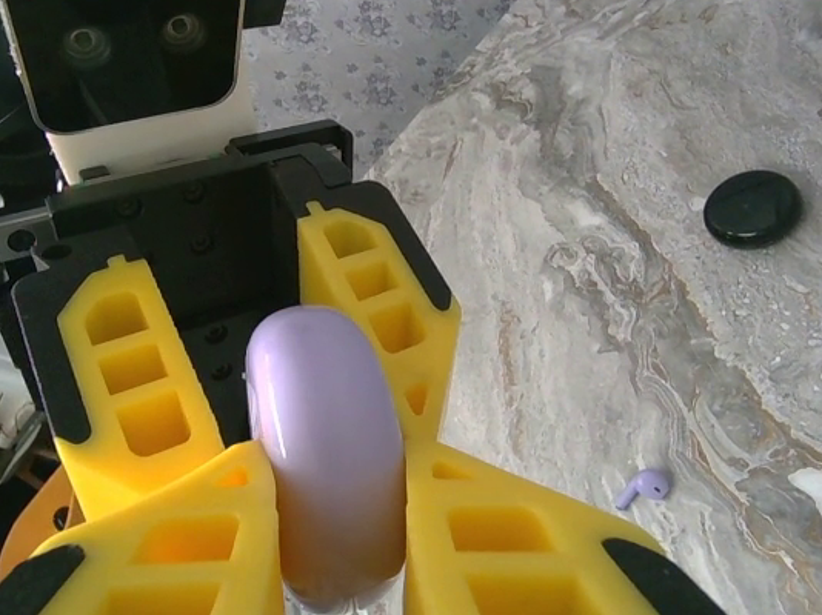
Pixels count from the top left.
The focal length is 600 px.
Operator: Would the lilac earbud seen at 651,485 get closer to the centre if the camera's view shifted right?
Robot: yes
Operator: Suppose a sheet of paper hides the photo's left half. Would most of the black round puck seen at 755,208 be hidden?
Robot: no
